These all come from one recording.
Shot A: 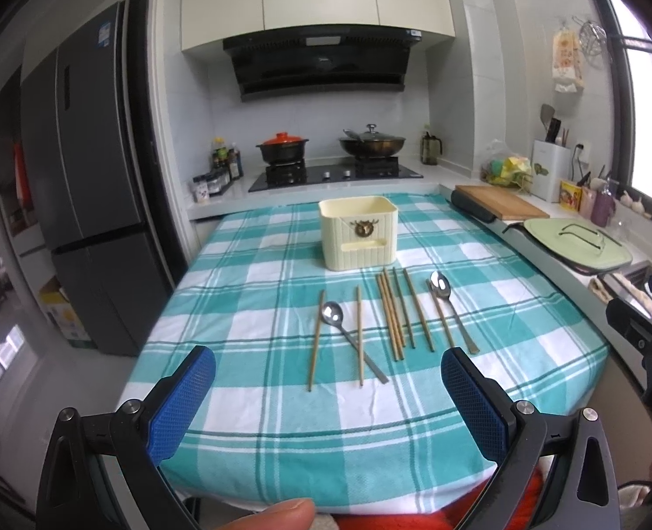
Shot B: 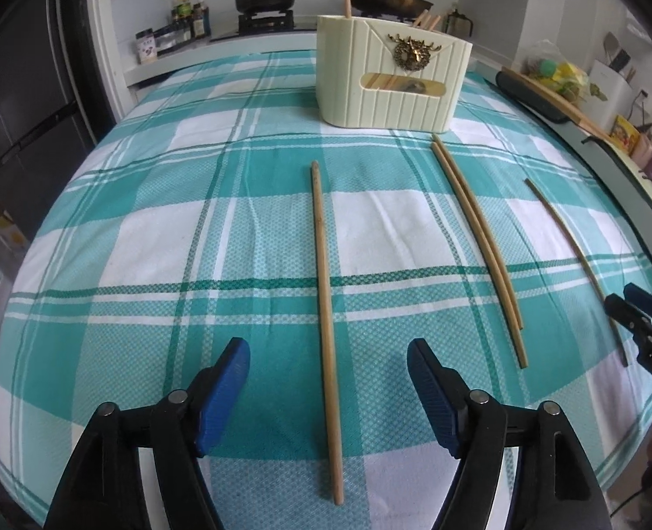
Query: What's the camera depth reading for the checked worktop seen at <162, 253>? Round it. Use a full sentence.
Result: From where the picture was taken, the checked worktop seen at <162, 253> is about 16 centimeters away.
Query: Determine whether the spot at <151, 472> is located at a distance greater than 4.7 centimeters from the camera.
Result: yes
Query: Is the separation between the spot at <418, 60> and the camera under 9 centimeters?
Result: no
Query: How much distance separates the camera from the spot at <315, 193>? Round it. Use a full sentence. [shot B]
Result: The distance between the lens and the spot at <315, 193> is 19 centimeters.
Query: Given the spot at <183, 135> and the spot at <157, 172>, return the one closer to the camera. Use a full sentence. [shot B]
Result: Comparing the spot at <183, 135> and the spot at <157, 172>, the smaller distance from the camera belongs to the spot at <157, 172>.
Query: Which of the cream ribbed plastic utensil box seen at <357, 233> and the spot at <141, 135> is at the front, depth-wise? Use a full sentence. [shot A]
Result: Looking at the cream ribbed plastic utensil box seen at <357, 233> and the spot at <141, 135>, what sits nearer the lens is the cream ribbed plastic utensil box seen at <357, 233>.
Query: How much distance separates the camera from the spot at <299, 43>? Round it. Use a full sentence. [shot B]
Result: The spot at <299, 43> is at a depth of 51 centimeters.
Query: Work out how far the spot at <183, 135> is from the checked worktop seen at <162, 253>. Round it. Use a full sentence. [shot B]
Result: The actual distance between the spot at <183, 135> and the checked worktop seen at <162, 253> is close to 18 centimeters.
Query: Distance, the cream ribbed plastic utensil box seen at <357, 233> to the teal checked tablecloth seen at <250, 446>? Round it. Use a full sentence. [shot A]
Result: The segment joining the cream ribbed plastic utensil box seen at <357, 233> and the teal checked tablecloth seen at <250, 446> has a length of 43 centimeters.
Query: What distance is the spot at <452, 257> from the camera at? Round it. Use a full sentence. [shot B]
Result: The depth of the spot at <452, 257> is 17 centimeters.
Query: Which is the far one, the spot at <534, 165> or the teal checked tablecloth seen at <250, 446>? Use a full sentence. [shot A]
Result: Measured from the camera, the farther of the spot at <534, 165> and the teal checked tablecloth seen at <250, 446> is the spot at <534, 165>.
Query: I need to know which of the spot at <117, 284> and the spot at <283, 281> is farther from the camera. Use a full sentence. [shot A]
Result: Of the spot at <117, 284> and the spot at <283, 281>, the one sitting further away is the spot at <117, 284>.
